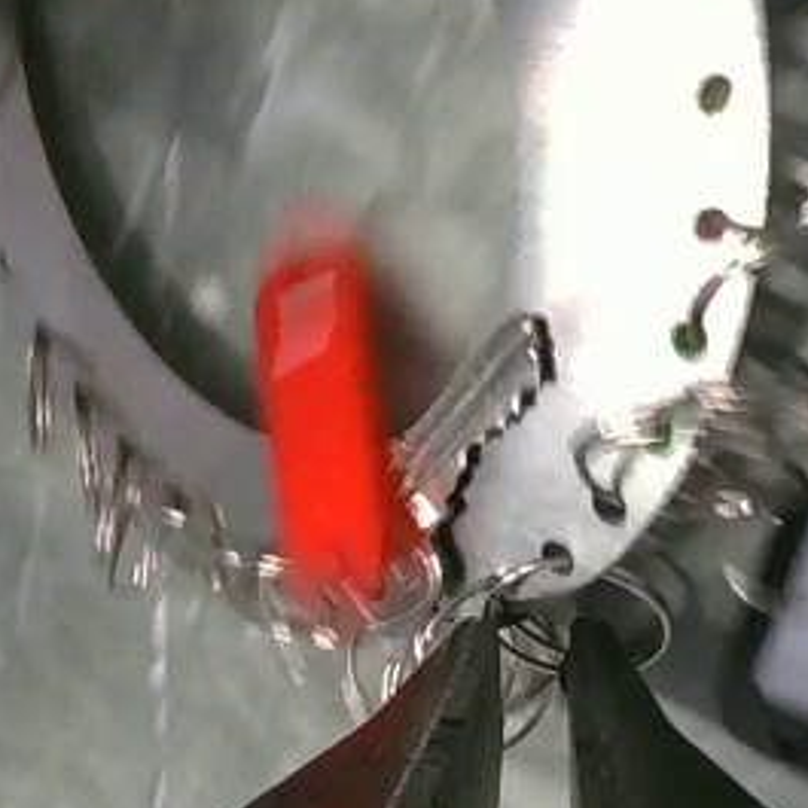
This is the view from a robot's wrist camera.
Which way the silver key at 507,367 moves to reach the red-tagged key at 346,519, left or right in the image: left.
Along the image's vertical axis, the red-tagged key at 346,519 is displaced from the silver key at 507,367 in this direction: down.
